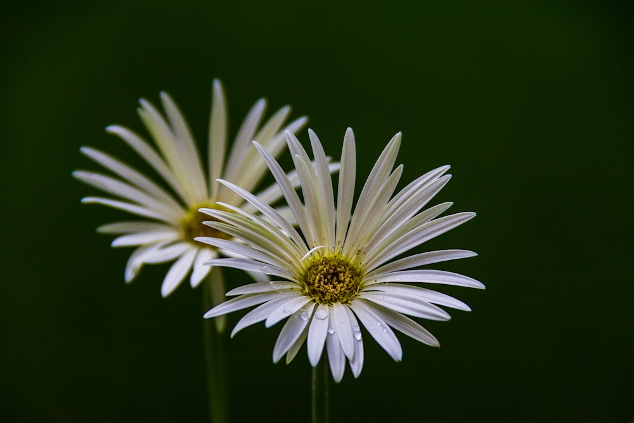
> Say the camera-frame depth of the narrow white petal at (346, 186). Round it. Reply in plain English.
16 cm or so.
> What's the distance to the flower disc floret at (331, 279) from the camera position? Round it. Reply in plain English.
That's 17 cm.
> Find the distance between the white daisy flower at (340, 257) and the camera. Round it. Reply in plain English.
17 cm from the camera.
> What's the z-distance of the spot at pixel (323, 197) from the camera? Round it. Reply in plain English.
About 16 cm from the camera.
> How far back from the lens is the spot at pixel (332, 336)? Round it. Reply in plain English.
I'd estimate 15 cm.
